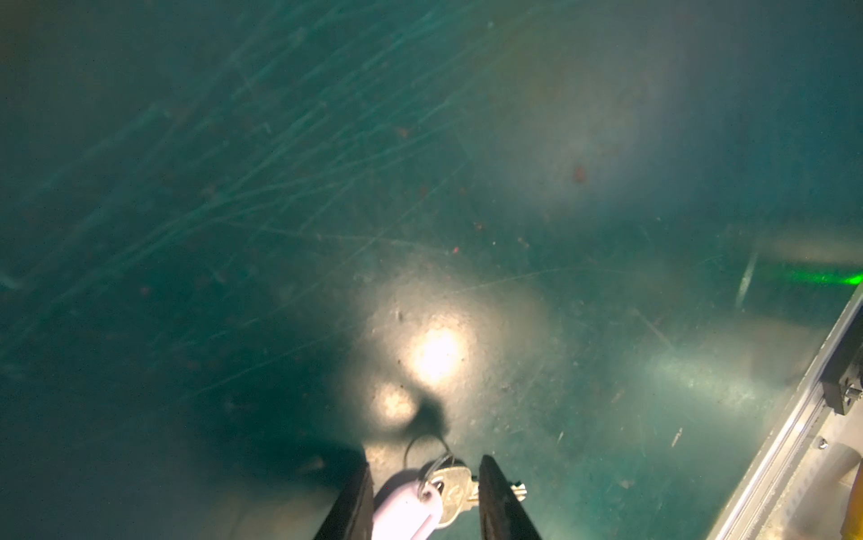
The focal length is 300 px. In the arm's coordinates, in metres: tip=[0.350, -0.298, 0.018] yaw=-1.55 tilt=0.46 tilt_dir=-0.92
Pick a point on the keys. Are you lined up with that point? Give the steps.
Keys: at (455, 488)
Where the gripper would land: (410, 453)
Offset right in the picture ≈ 0.017 m
Offset up in the picture ≈ -0.016 m
Picture right, in the arm's axes = (cos(yaw), sin(yaw)) = (cos(-1.55), sin(-1.55)) = (0.021, -1.000)
Picture up, in the arm's axes = (-sin(yaw), cos(yaw)) = (1.000, 0.021)
Move = offset right * picture right + offset up * picture up = 0.017 * (0.021, -1.000) + (-0.016) * (1.000, 0.021) = (-0.016, -0.017) m
Target = tip + move = (0.350, -0.298) + (-0.016, -0.017) = (0.334, -0.315) m
Distance to move = sqrt((-0.016)^2 + (-0.017)^2) = 0.023 m
Lined up (within 0.02 m)? 0.023 >= 0.02, so no
